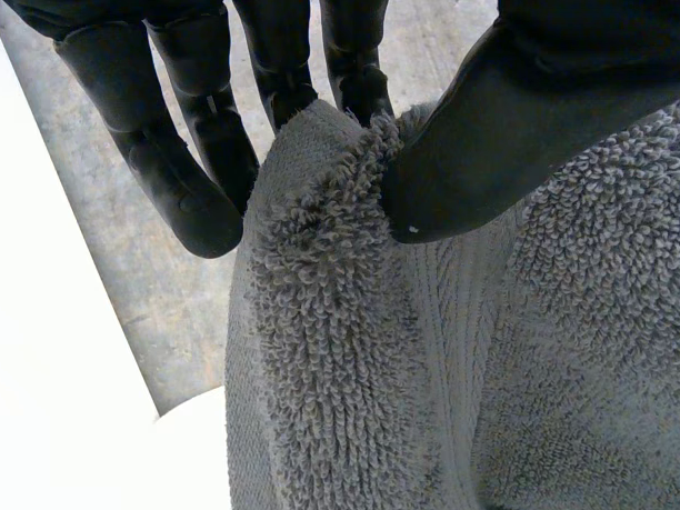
Input: How distant is point (213, 276) from point (239, 65)?
(a) 0.208 m (b) 0.299 m
Output: (b) 0.299 m
Input: For this image, determine the depth of point (239, 65).
(a) 0.288 m (b) 0.608 m
Output: (b) 0.608 m
Input: How far away from the viewer does point (427, 6) sit?
(a) 4.938 m (b) 1.259 m (c) 0.636 m (d) 2.494 m
Output: (c) 0.636 m
Input: Now determine: point (176, 255) or point (56, 503), which is farther from the camera?
(a) point (176, 255) (b) point (56, 503)
Output: (a) point (176, 255)
Input: What's the camera depth reading for point (48, 379)?
(a) 0.660 m (b) 1.319 m (c) 0.467 m (d) 0.933 m
Output: (c) 0.467 m
Input: How much is the distance from point (48, 379) to point (83, 129)?
(a) 0.334 m (b) 0.130 m (c) 0.209 m
Output: (a) 0.334 m
